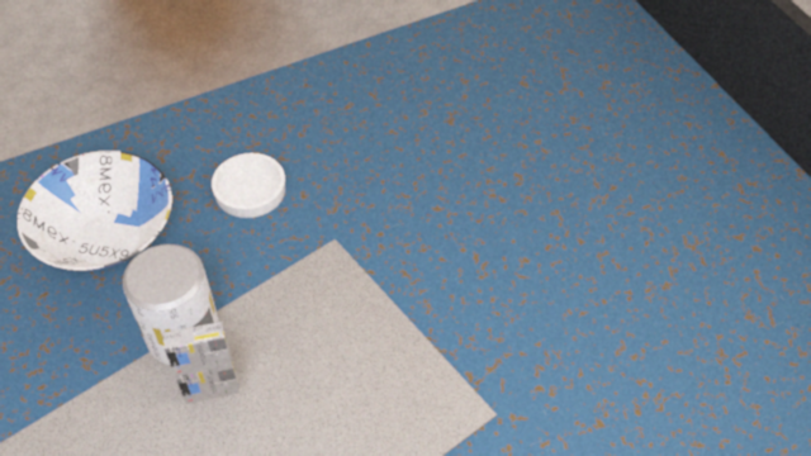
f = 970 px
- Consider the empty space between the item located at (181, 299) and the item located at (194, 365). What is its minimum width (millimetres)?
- 23 millimeters
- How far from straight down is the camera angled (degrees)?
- 37°
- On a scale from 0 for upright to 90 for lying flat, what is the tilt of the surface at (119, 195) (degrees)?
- 41°
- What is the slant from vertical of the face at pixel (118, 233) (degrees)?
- 90°
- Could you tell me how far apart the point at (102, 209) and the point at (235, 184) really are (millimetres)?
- 148 millimeters
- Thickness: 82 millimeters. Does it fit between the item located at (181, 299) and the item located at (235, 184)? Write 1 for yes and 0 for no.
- 1
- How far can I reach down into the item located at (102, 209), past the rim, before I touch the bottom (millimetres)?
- 54 millimeters
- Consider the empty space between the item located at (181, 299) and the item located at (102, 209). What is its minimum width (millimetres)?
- 42 millimeters
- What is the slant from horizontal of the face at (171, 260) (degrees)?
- 0°
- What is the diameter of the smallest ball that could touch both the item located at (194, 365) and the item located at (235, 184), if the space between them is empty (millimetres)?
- 201 millimeters
